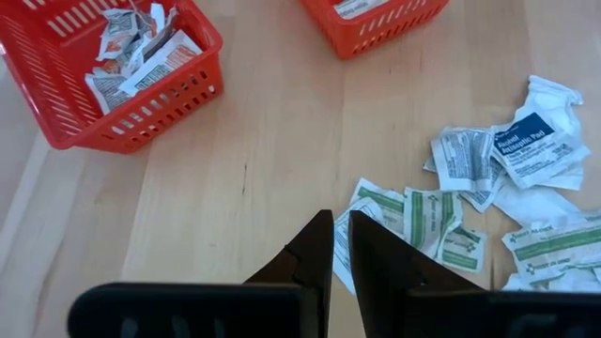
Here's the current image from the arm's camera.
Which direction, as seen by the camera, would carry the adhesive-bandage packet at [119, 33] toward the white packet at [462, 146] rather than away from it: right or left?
right
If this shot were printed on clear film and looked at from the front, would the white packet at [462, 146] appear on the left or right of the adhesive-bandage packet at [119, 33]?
right
